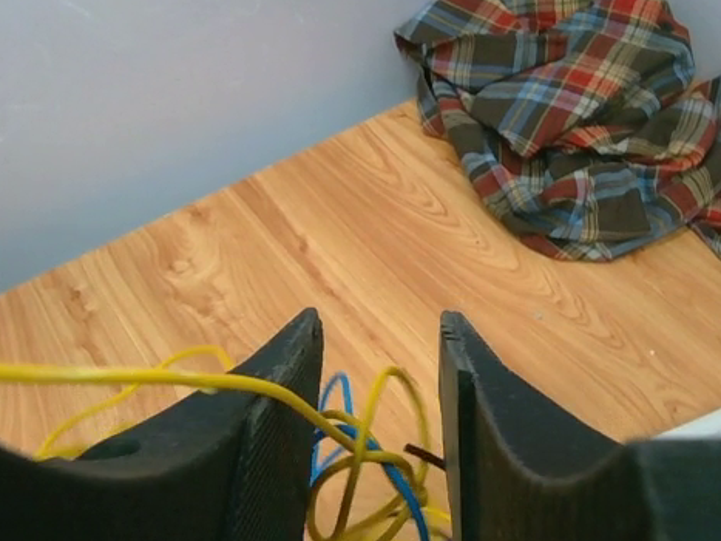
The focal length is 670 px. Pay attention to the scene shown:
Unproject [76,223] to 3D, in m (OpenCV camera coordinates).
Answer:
(-0.254, -0.043, 0.614)

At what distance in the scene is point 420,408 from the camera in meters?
0.44

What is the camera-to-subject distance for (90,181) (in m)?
0.60

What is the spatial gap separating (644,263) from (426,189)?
0.643 feet

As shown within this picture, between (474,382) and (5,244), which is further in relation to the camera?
(5,244)

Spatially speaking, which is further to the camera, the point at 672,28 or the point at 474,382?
the point at 672,28

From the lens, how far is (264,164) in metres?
0.69

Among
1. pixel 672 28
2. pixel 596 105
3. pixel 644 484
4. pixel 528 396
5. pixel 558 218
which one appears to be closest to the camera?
pixel 644 484

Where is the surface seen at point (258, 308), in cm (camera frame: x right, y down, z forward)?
(-7.7, 2.9, 52.0)

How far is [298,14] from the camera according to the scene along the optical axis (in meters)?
0.61

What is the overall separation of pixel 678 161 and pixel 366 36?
1.072 feet

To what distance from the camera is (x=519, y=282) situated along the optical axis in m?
0.51

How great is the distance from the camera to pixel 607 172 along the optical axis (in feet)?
1.75

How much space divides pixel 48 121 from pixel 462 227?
346mm

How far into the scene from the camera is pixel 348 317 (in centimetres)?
50.4

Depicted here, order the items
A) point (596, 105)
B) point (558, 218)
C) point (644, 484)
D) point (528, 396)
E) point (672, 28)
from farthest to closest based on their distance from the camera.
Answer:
point (672, 28)
point (596, 105)
point (558, 218)
point (528, 396)
point (644, 484)

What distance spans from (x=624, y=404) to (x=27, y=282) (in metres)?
0.52

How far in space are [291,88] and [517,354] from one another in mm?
352

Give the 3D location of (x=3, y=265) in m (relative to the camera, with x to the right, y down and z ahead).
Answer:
(-0.309, -0.005, 0.600)

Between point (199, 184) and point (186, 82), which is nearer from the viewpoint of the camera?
point (186, 82)

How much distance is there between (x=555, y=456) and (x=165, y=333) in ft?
1.55

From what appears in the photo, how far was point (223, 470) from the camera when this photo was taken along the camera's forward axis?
0.07 m

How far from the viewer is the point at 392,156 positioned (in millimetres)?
625
